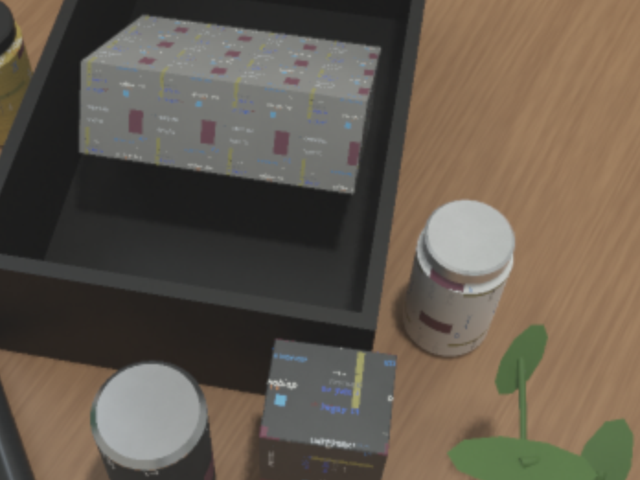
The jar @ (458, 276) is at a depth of 64.9 centimeters.
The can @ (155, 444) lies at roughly 56.6 centimeters from the camera.
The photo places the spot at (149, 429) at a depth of 57.1 centimeters.
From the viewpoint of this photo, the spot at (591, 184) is 82.6 centimeters away.
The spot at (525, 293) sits 77.0 centimeters from the camera.
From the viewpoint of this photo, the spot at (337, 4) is 90.7 centimeters away.
